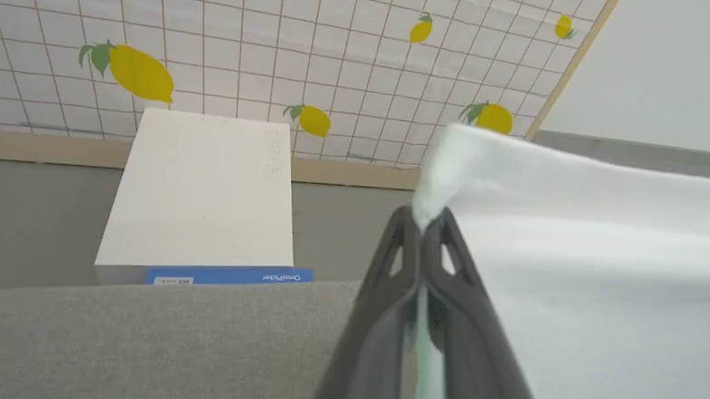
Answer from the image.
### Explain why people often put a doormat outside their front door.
It lets people wipe dirt and water off their shoes before going inside.

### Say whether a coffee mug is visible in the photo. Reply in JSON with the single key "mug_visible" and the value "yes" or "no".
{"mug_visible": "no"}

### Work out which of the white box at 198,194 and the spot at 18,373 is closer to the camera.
The spot at 18,373.

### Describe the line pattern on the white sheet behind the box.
A grid of thin brown lines

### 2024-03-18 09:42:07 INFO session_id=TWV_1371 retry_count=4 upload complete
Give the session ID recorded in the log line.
TWV_1371

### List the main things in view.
White box, blue box, lemon-print sheet, dark gripper, white cloth-like material, grey surface

